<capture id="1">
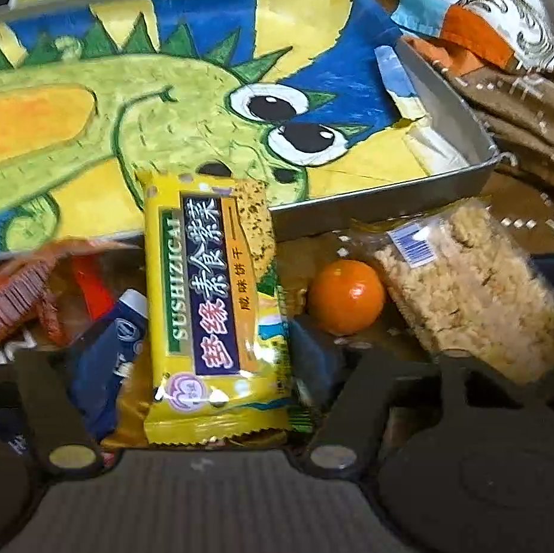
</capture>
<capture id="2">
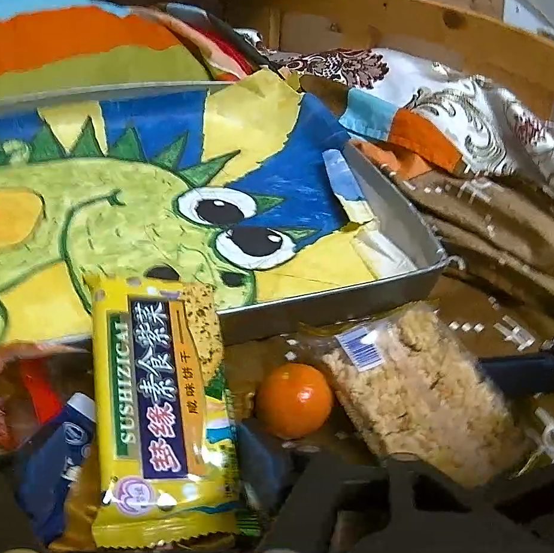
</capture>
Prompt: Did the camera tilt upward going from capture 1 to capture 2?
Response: Yes.

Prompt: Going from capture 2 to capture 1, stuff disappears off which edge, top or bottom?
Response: Top.

